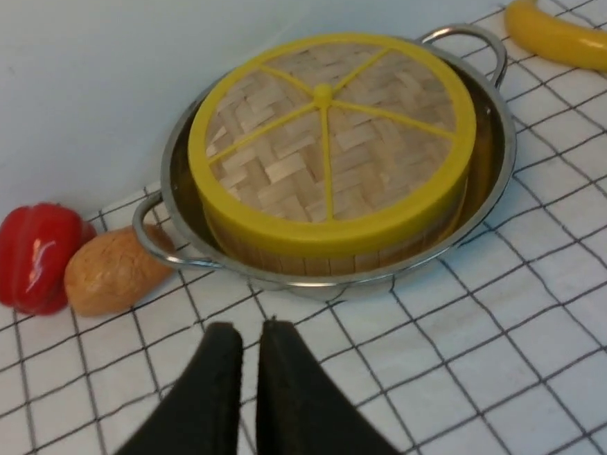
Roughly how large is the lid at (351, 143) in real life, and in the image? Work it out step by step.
Actual span ≈ 20.7 cm
Edges: (189, 159), (475, 131)
Apparent span = √((475 − 189)² + (159 − 131)²) = 287 px
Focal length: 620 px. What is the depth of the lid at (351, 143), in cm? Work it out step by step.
Distance = focal length × actual span / apparent span = 620 × 20.7 / 287 = 44.7 cm
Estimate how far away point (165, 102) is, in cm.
55.4
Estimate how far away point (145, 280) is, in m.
0.480
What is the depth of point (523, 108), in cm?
55.8
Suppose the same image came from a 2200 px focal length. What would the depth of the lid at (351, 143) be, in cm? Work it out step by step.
Distance = focal length × actual span / apparent span = 2200 × 20.7 / 287 = 158.7 cm
